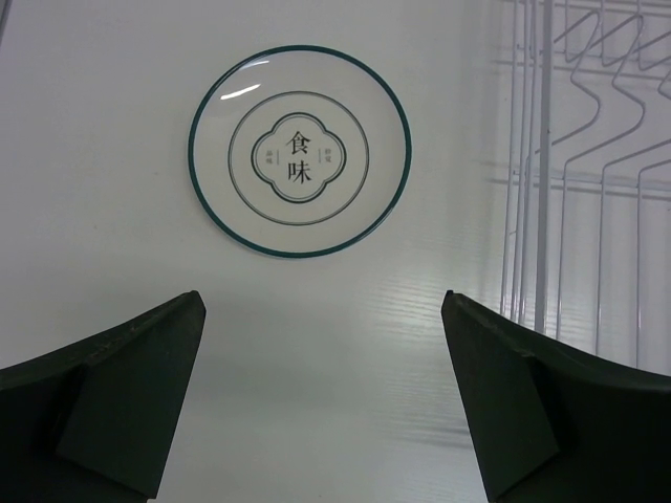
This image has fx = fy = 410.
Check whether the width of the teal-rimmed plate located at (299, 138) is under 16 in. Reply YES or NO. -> YES.
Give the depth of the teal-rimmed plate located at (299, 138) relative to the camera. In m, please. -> 0.350 m.
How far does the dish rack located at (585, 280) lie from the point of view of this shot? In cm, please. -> 33.6 cm.
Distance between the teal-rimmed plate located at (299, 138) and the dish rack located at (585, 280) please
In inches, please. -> 10.5 in.
